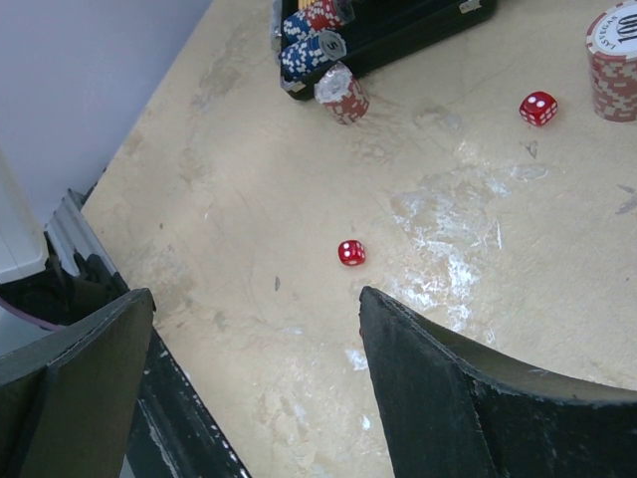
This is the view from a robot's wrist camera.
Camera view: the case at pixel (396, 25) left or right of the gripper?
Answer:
right
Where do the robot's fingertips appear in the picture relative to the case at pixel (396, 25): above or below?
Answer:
below
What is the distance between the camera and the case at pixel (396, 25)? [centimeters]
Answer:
about 41.5 cm
